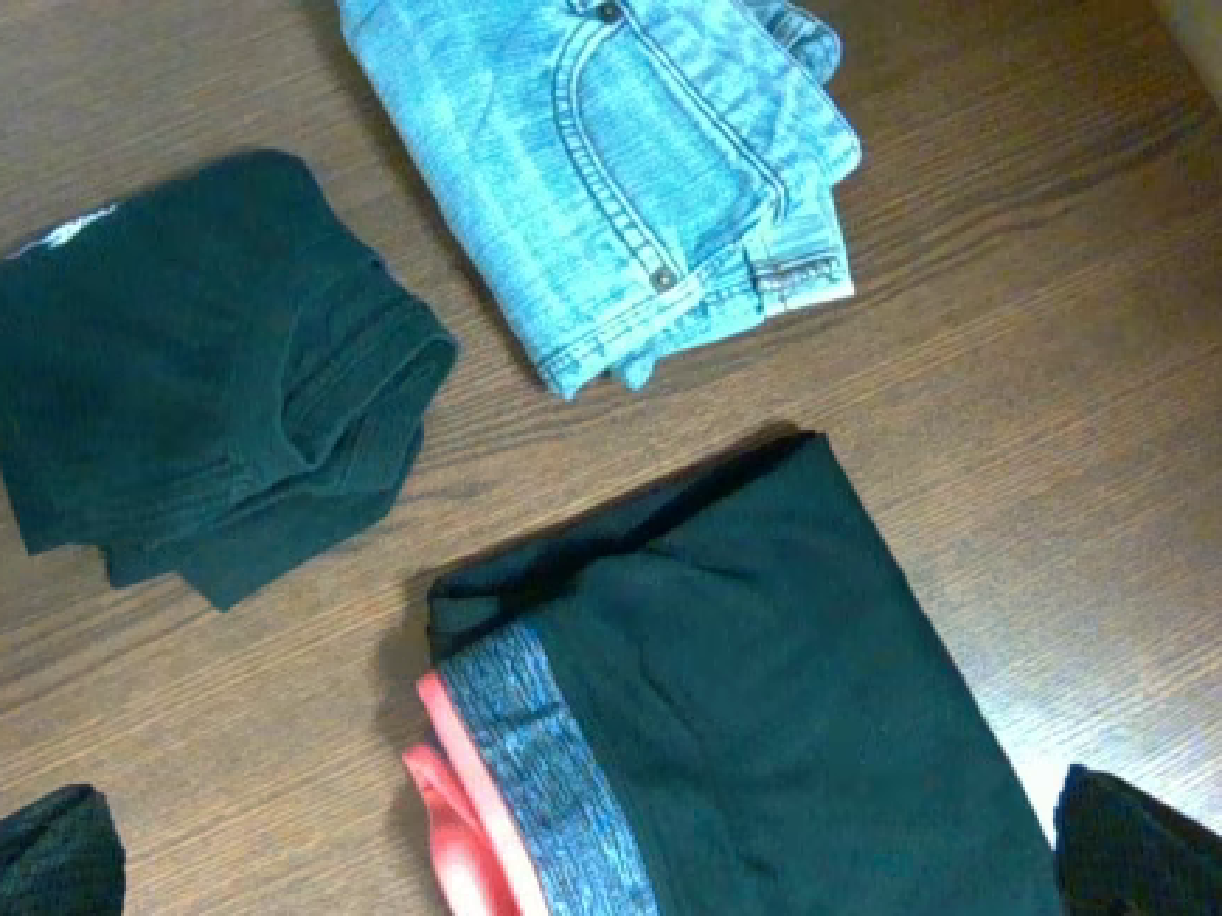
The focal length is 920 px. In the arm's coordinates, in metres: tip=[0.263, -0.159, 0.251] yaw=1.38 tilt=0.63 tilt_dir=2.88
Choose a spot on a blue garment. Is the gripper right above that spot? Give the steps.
Blue garment: pixel (630, 139)
Where the gripper would land: (519, 731)
Gap right in the image ≈ 0.039 m
Gap up in the image ≈ 0.221 m
Image right, in the arm's axes = (cos(yaw), sin(yaw)) = (cos(1.38), sin(1.38)) = (0.190, 0.982)
Image up, in the arm's axes = (-sin(yaw), cos(yaw)) = (-0.982, 0.190)
Move = gap right × image right + gap up × image up = 0.039 × (0.190, 0.982) + 0.221 × (-0.982, 0.190) = (-0.210, 0.080) m
New position = tip + move = (0.263, -0.159) + (-0.210, 0.080) = (0.053, -0.079) m
Distance to move = √((-0.210)² + 0.080²) = 0.225 m
Lined up (within 0.02 m)? 0.225 ≥ 0.02, so no
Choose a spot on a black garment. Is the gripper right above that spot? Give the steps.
Black garment: pixel (768, 698)
Where the gripper would land: (519, 731)
Gap right in the image ≈ 0.091 m
Gap up in the image ≈ 0.012 m
Image right, in the arm's axes = (cos(yaw), sin(yaw)) = (cos(1.38), sin(1.38)) = (0.190, 0.982)
Image up, in the arm's axes = (-sin(yaw), cos(yaw)) = (-0.982, 0.190)
Move = gap right × image right + gap up × image up = 0.091 × (0.190, 0.982) + 0.012 × (-0.982, 0.190) = (0.006, 0.092) m
New position = tip + move = (0.263, -0.159) + (0.006, 0.092) = (0.269, -0.067) m
Distance to move = √(0.006² + 0.092²) = 0.092 m
Lined up (within 0.02 m)? 0.092 ≥ 0.02, so no
